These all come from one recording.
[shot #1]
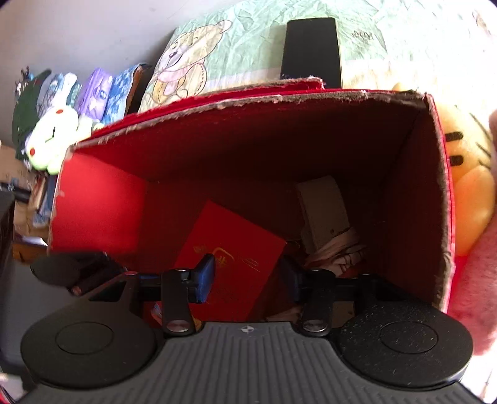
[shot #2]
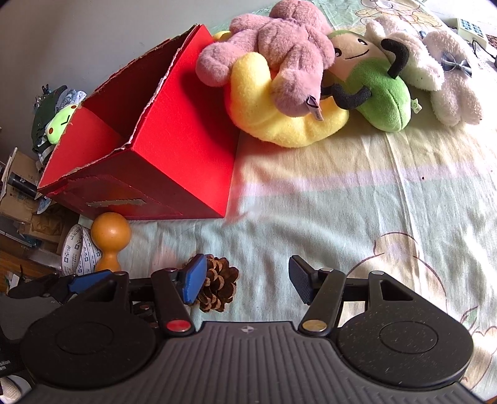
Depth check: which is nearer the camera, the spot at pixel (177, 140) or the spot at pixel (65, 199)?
The spot at pixel (177, 140)
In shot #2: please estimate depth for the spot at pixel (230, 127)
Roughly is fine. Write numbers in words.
Ten inches
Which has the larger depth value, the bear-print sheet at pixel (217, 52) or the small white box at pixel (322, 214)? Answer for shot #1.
The bear-print sheet
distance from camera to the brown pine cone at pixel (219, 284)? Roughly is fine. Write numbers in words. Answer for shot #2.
Seven inches
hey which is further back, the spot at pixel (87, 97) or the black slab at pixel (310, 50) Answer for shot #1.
The spot at pixel (87, 97)
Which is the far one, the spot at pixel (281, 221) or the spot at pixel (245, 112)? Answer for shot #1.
The spot at pixel (281, 221)
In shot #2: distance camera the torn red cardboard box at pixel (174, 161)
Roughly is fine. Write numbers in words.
Seven inches
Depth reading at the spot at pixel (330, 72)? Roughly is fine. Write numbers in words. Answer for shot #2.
Eight inches
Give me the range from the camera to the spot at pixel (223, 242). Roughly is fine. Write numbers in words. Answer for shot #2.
Nine inches
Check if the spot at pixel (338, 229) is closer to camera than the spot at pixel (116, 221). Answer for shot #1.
Yes
